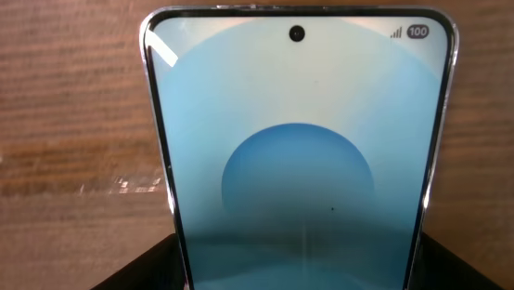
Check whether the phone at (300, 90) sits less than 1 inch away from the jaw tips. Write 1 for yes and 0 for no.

0

